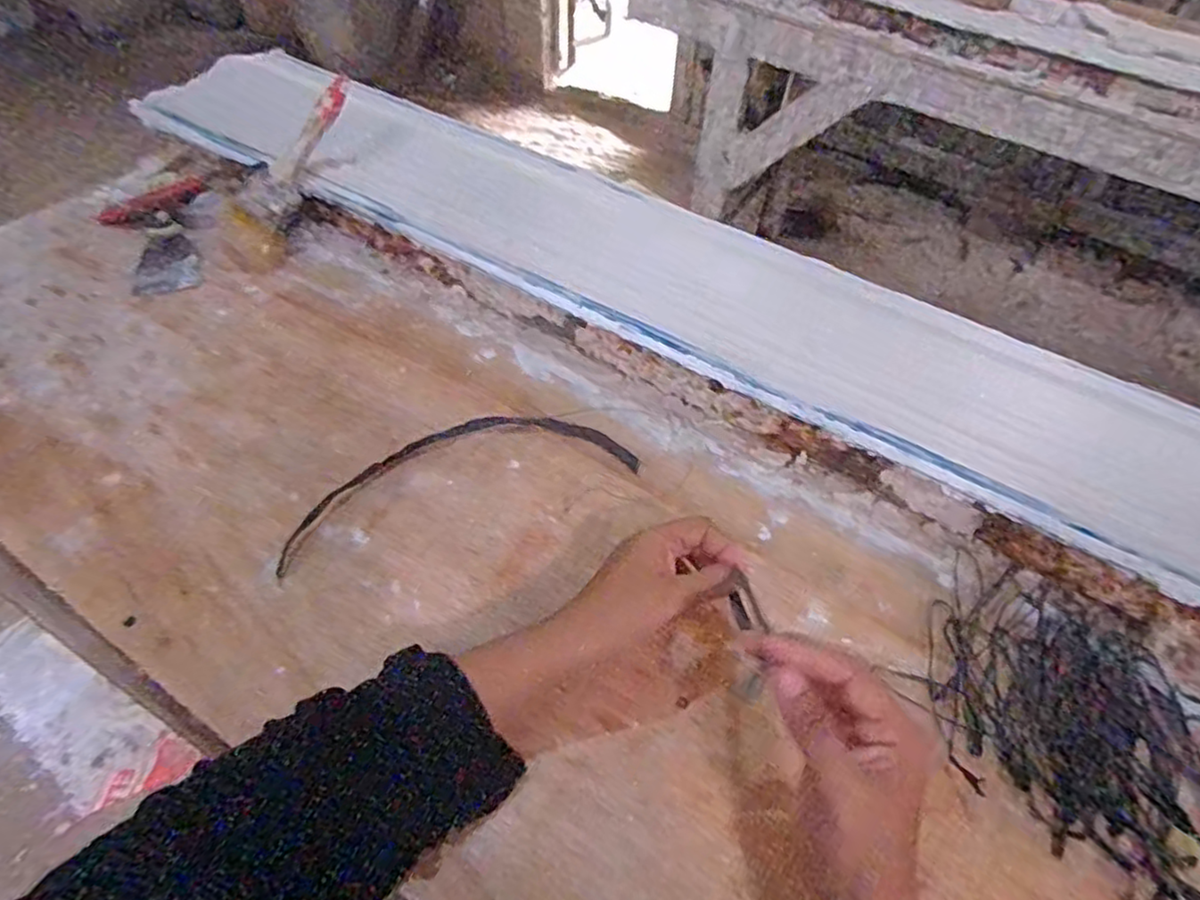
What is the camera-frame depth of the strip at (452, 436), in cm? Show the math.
Edge pixels: (274, 571), (640, 461)
Real size across the view: about 29.8 cm
Size in the image = sqrt((640 - 274)^2 + (571 - 461)^2) = 382 px
Focal length: about 680 px
Depth = focal length * real size / size in the image = 680 * 29.8 / 382 = 53.0 cm
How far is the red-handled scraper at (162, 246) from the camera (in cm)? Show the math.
Edge pixels: (158, 185), (158, 295)
Real size across the view: about 11.0 cm
Size in the image = 295 - 185 = 110 px
Depth = focal length * real size / size in the image = 680 * 11.0 / 110 = 68.0 cm
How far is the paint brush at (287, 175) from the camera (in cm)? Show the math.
Edge pixels: (349, 79), (234, 262)
Real size across the view: about 21.6 cm
Size in the image = sqrt((349 - 234)^2 + (262 - 79)^2) = 216 px
Depth = focal length * real size / size in the image = 680 * 21.6 / 216 = 68.0 cm
